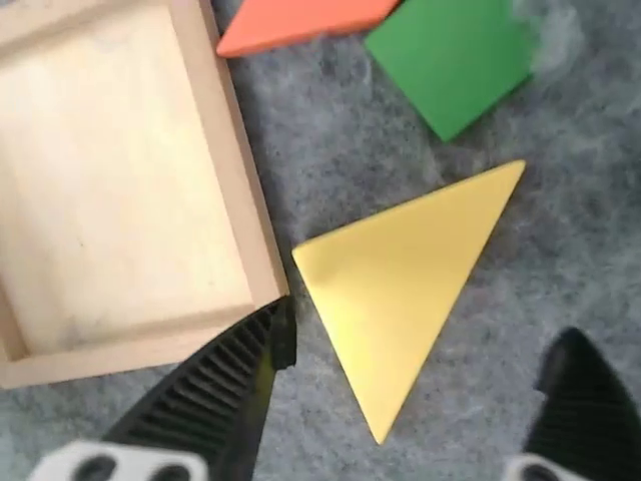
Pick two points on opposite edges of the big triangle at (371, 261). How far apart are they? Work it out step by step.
Physical size ≈ 4.3 cm
Endpoints: (322, 235), (454, 304)
Size in the image = √((454 - 322)² + (304 - 235)²) = 149 px
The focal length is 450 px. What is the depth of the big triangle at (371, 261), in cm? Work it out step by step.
Distance from the camera = focal length × physical size / size in the image = 450 × 4.3 / 149 = 13.0 cm
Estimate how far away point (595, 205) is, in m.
0.125
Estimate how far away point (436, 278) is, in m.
0.129
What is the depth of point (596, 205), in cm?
12.5
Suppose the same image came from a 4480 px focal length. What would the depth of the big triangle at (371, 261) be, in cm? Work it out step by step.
Distance from the camera = focal length × physical size / size in the image = 4480 × 4.3 / 149 = 129.3 cm
